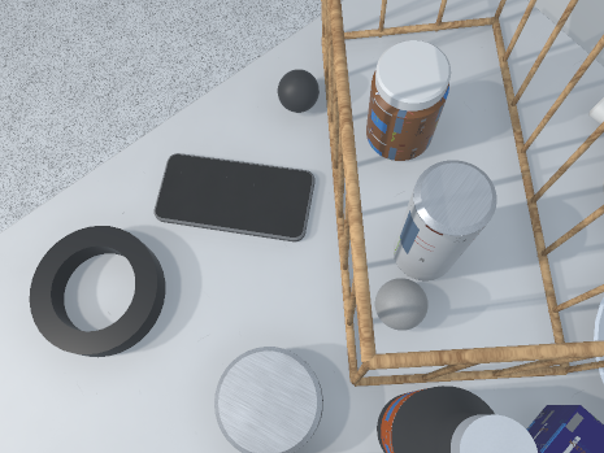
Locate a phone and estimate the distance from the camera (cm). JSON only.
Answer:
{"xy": [235, 196], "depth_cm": 49.4}

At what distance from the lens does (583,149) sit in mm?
380

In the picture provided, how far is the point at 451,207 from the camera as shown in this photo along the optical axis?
1.133 ft

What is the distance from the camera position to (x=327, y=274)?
1.551ft

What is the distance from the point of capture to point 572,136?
0.50m

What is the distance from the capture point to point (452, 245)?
1.194 feet

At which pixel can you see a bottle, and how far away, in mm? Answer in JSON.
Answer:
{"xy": [453, 441], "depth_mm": 221}

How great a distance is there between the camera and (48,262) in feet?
1.53

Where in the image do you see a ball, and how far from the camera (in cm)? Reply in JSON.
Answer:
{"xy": [298, 91], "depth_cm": 49.3}

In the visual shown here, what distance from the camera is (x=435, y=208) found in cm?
34.6
